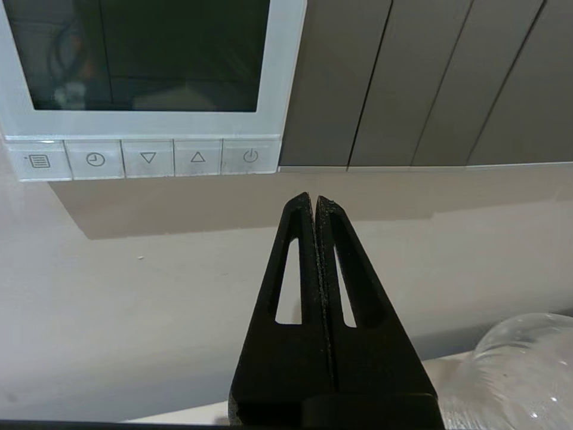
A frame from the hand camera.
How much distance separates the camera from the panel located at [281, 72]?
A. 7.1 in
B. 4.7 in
B
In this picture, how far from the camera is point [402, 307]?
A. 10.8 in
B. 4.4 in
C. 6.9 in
A
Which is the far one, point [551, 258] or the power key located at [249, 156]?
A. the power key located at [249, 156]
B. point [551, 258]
B
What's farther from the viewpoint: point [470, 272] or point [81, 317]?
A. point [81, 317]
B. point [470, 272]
B
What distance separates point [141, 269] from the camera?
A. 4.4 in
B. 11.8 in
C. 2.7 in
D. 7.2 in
D
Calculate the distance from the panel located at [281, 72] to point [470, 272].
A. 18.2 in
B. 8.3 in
B
